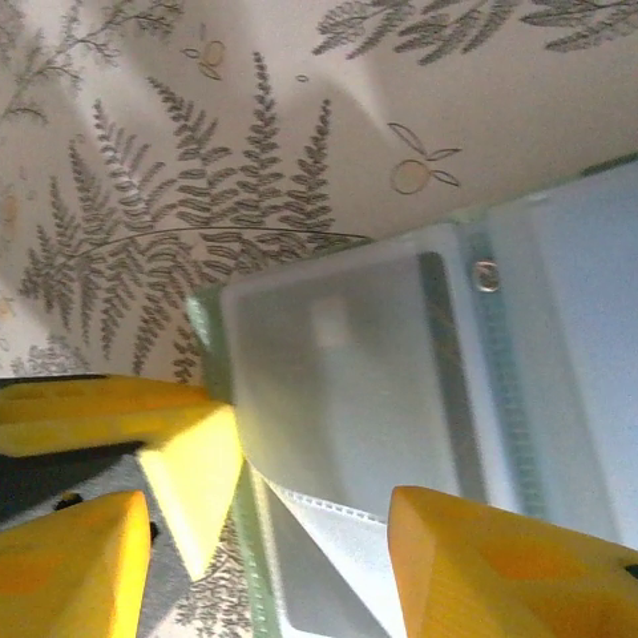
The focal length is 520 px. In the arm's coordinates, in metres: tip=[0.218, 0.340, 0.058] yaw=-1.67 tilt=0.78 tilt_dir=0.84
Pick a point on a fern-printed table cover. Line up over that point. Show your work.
Fern-printed table cover: pixel (68, 165)
Spot straight below the gripper: (373, 462)
Error right in the image: about -0.124 m
Error up in the image: about 0.094 m
Image right, in the arm's axes = (cos(yaw), sin(yaw)) = (cos(-1.67), sin(-1.67)) = (-0.099, -0.995)
Image up, in the arm's axes = (-sin(yaw), cos(yaw)) = (0.995, -0.099)
Move = error right * image right + error up * image up = -0.124 * (-0.099, -0.995) + 0.094 * (0.995, -0.099) = (0.106, 0.114) m
New position = tip + move = (0.218, 0.340) + (0.106, 0.114) = (0.324, 0.454) m
Distance to move = sqrt(0.106^2 + 0.114^2) = 0.156 m
Lined up before the move (within 0.02 m)? 0.156 >= 0.02, so no
